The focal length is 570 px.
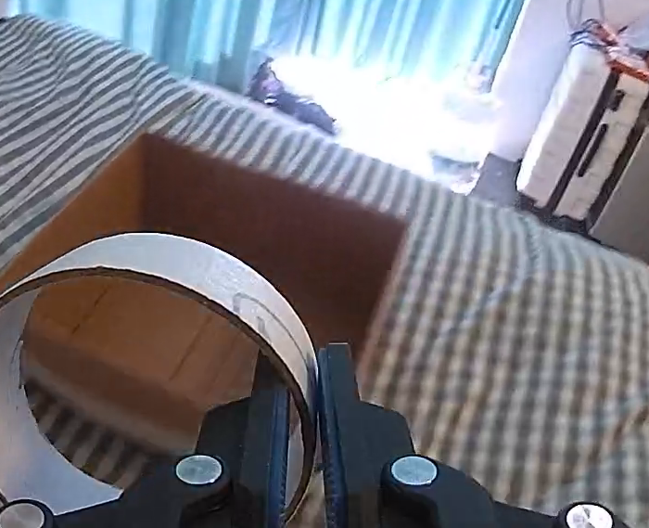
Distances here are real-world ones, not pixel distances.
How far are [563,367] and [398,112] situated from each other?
1.612 meters

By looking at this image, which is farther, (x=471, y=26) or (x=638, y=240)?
(x=471, y=26)

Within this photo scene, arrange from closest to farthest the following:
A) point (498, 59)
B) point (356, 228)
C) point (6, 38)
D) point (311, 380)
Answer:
point (311, 380) → point (356, 228) → point (6, 38) → point (498, 59)

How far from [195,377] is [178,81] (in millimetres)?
478

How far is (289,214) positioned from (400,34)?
2.146 metres

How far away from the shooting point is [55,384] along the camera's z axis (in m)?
0.337

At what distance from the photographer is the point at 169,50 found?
1.565 meters

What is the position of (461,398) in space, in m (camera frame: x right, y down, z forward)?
(0.104, 0.103, 0.421)

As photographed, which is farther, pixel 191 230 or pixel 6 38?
pixel 6 38

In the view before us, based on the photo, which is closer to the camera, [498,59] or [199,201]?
[199,201]

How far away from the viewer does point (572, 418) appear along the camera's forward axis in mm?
385

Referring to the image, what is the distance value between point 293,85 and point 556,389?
1.979 meters

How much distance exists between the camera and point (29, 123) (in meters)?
0.547

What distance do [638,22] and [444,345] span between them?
2.021m

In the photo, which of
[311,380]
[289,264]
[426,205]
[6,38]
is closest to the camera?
[311,380]

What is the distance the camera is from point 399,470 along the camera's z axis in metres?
0.079

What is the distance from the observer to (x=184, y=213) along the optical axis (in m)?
0.462

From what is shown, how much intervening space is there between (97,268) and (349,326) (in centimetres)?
37.0

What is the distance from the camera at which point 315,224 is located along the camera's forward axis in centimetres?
42.8

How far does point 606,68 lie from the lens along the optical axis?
1638mm

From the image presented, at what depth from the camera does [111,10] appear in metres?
1.219

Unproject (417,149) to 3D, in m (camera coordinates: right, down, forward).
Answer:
(0.307, -0.370, 1.840)

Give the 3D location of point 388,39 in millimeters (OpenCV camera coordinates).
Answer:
(284, -970, 2353)
